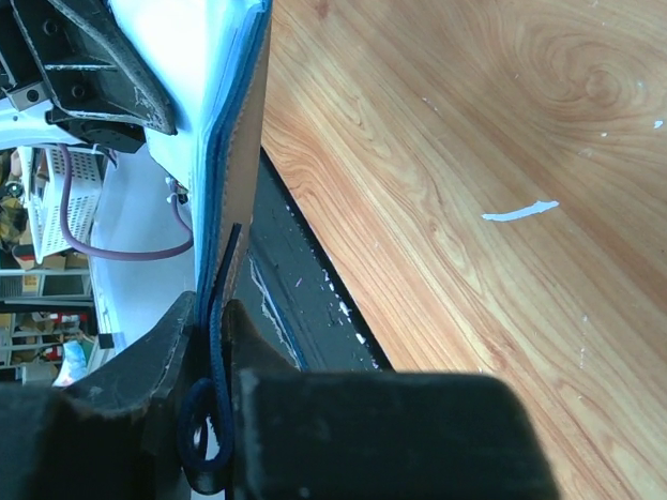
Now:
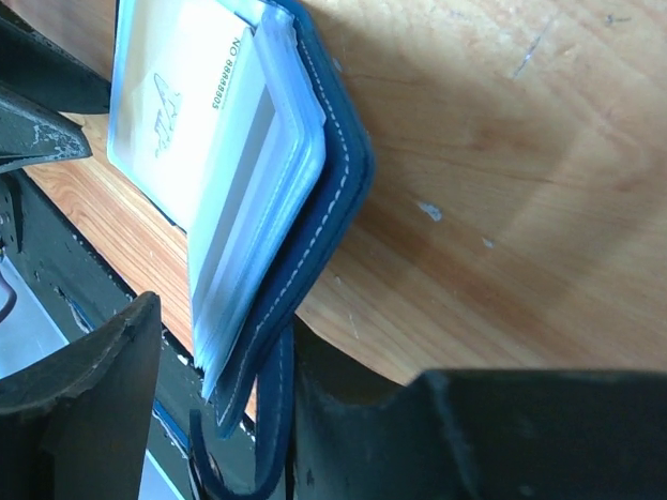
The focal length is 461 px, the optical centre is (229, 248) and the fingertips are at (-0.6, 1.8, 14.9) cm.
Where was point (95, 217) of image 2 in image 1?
[325, 199]
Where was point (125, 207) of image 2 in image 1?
[368, 200]
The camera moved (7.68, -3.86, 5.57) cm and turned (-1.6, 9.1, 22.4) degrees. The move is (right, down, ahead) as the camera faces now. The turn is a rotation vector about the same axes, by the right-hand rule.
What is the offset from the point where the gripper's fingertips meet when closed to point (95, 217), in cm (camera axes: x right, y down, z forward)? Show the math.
Same point in image 1: (325, 199)
Lens distortion: small
With the camera's turn undone = (325, 199) rotated by (1.6, -9.1, -22.4) degrees = (225, 169)
Disparity in x = 225 - 95 = 130 px
Pixels from centre = 225 - 229 = -4 px
Depth = (focal length * move right - pixels from centre * move ahead) / disparity = (461 * 7.68 - (-4) * 5.57) / 130 = (3540.48 - (-22.28)) / 130 = 3562.76 / 130 = 27.4 cm
Right of the camera = (x - centre x) * depth / focal length = (95 - 229) * 27.4 / 461 = -8.0 cm
Down from the camera = (y - centre y) * depth / focal length = (217 - 248) * 27.4 / 461 = -1.8 cm
Offset = (right, down, depth) - fingertips = (-8.0, -1.8, 27.4) - (-0.6, 1.8, 14.9) = (-7.4, -3.6, 12.5) cm
Between the fingers? no
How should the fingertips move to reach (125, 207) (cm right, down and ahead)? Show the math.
Same point in image 1: (368, 200)
Lens distortion: small
With the camera's turn undone = (368, 200) rotated by (1.6, -9.1, -22.4) degrees = (263, 155)
Disparity in x = 263 - 125 = 138 px
Pixels from centre = 263 - 229 = 34 px
Depth = (focal length * move right - pixels from centre * move ahead) / disparity = (461 * 7.68 - 34 * 5.57) / 138 = (3540.48 - 189.38) / 138 = 3351.1 / 138 = 24.3 cm
Right of the camera = (x - centre x) * depth / focal length = (125 - 229) * 24.3 / 461 = -5.5 cm
Down from the camera = (y - centre y) * depth / focal length = (207 - 248) * 24.3 / 461 = -2.2 cm
Offset = (right, down, depth) - fingertips = (-5.5, -2.2, 24.3) - (-0.6, 1.8, 14.9) = (-4.9, -4.0, 9.4) cm
Between the fingers? no
